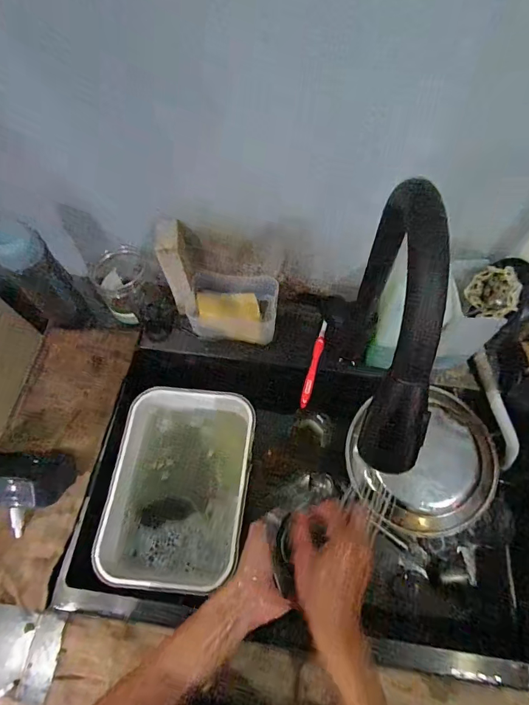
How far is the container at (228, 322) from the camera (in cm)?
66.6
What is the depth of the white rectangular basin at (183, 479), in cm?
62.9
